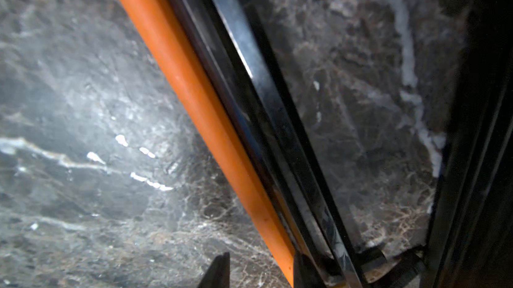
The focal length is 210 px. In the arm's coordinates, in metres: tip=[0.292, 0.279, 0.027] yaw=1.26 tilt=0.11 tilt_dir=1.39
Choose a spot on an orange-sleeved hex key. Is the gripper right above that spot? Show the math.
Orange-sleeved hex key: at (190, 83)
Spot straight below the gripper: (257, 236)
Gap right in the picture ≈ -0.022 m
Gap up in the picture ≈ 0.075 m
Picture right, in the arm's axes = (cos(yaw), sin(yaw)) = (cos(1.26), sin(1.26)) = (0.306, 0.952)
Picture up, in the arm's axes = (-sin(yaw), cos(yaw)) = (-0.952, 0.306)
Move = gap right × picture right + gap up × picture up = -0.022 × (0.306, 0.952) + 0.075 × (-0.952, 0.306) = (-0.078, 0.002) m
Target = tip + move = (0.292, 0.279) + (-0.078, 0.002) = (0.214, 0.281) m
Length of the move = √((-0.078)² + 0.002²) = 0.078 m
Lined up (within 0.02 m)? 0.078 ≥ 0.02, so no
